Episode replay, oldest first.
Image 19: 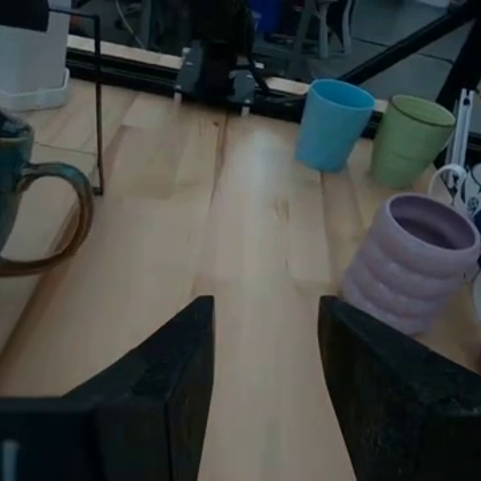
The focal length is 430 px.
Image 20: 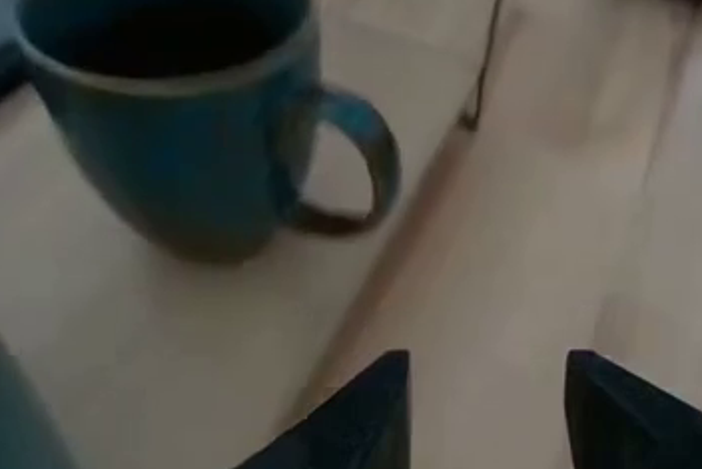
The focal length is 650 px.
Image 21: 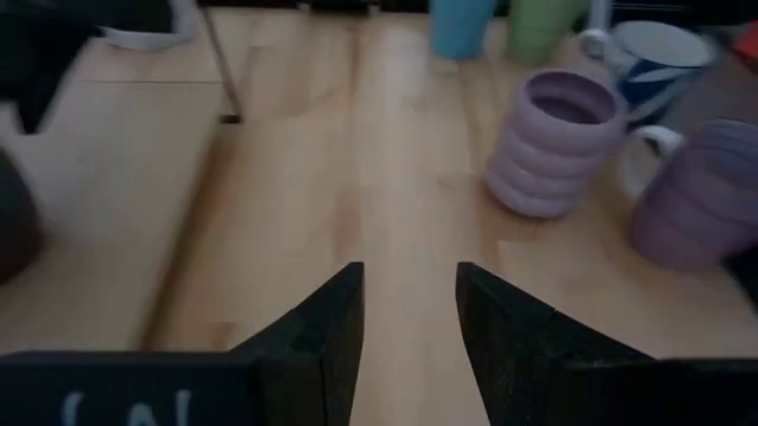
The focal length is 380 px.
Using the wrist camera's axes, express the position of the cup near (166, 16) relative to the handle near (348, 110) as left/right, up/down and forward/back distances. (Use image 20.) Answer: left: 0.078 m, then up: 0.049 m, then forward: 0.044 m
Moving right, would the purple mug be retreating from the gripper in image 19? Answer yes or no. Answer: yes
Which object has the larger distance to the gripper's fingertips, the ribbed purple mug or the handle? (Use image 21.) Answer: the handle
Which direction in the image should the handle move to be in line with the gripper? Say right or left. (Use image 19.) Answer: right
